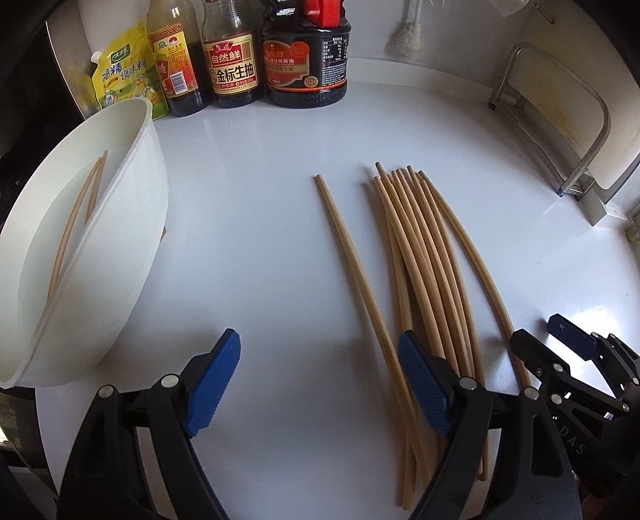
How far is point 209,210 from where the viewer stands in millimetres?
174

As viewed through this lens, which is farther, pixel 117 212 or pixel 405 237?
pixel 405 237

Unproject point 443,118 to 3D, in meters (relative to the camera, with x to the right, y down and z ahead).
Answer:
(0.162, -0.197, 0.247)

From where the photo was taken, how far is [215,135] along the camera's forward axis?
22.0cm

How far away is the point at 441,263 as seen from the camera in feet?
0.496

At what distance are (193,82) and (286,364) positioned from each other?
1.073 ft

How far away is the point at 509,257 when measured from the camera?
0.160 m

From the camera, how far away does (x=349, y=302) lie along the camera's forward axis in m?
0.145

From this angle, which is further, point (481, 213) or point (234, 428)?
point (481, 213)

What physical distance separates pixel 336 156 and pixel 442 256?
0.124 meters

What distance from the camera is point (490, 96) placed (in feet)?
0.901

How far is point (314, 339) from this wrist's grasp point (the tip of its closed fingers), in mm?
8

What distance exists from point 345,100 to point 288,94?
7.5cm

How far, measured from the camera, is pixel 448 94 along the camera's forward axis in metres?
0.290

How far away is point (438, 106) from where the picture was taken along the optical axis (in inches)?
10.35

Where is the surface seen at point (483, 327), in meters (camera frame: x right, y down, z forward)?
(0.112, 0.040, 0.137)

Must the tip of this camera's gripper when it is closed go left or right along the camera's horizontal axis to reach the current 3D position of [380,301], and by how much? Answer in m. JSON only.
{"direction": "right", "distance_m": 0.037}

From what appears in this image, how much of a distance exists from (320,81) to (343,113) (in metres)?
0.047

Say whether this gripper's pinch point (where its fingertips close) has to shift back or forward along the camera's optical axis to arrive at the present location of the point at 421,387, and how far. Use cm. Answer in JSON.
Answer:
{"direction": "back", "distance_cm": 4.7}

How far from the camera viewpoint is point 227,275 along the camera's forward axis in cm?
15.1

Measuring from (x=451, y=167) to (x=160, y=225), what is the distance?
0.853 feet

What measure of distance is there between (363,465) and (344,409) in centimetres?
3.8

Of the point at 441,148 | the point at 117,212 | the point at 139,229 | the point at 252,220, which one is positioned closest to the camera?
the point at 117,212

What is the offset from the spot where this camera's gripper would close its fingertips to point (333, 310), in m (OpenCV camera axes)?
(0.008, -0.010, 0.012)

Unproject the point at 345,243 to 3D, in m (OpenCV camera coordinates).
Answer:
(0.017, -0.016, 0.160)

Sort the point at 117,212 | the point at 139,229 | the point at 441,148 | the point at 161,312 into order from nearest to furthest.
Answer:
the point at 117,212, the point at 139,229, the point at 161,312, the point at 441,148
